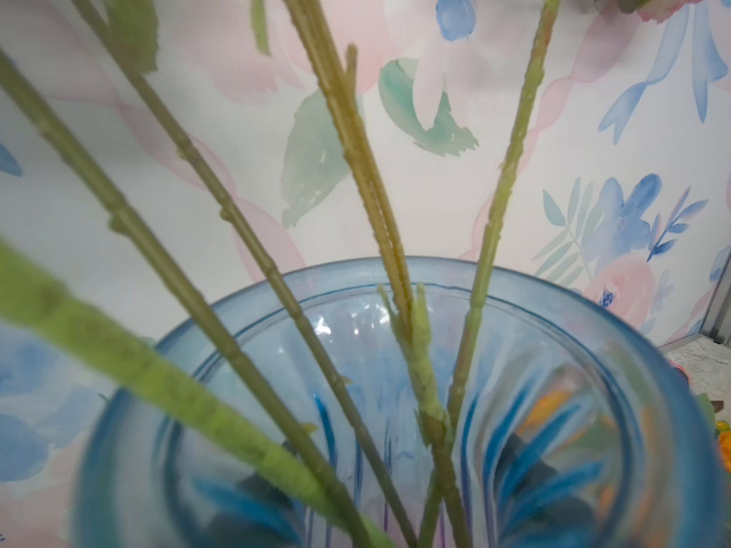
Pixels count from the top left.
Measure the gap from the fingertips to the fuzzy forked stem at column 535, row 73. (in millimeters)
271
